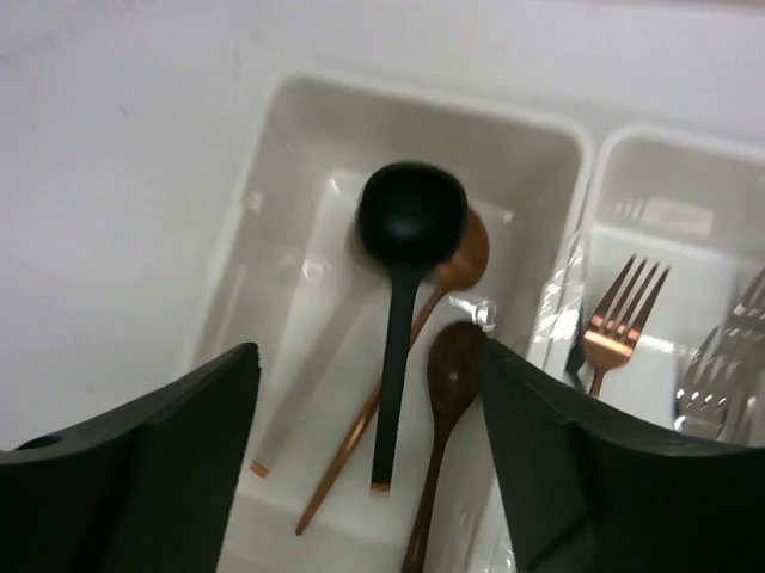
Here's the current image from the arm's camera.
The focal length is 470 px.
What forward distance along the gripper's axis separates the fingertips from the black spoon seen at x=412, y=215? Report lengths in cm. Round it. Don't guess: give "can't see it" if it isn't shown.
Answer:
10 cm
At which pixel can you see a brown spoon, and how far away, in cm? Don't guess: give "can't see it" if it isn't shown.
Answer:
x=456, y=370, 26 cm
